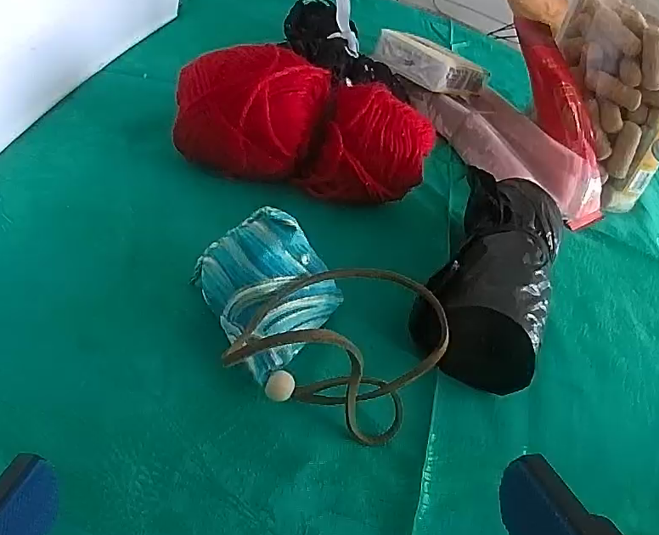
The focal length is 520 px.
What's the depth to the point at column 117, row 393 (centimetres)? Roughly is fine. Approximately 15 centimeters
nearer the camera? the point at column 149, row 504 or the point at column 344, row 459 The point at column 149, row 504
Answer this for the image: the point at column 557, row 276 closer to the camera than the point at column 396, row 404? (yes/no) No
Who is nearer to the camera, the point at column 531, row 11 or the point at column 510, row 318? The point at column 510, row 318
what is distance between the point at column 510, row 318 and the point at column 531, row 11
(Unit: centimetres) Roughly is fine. Approximately 194 centimeters
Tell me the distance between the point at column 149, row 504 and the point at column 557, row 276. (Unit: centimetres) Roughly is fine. Approximately 22 centimeters
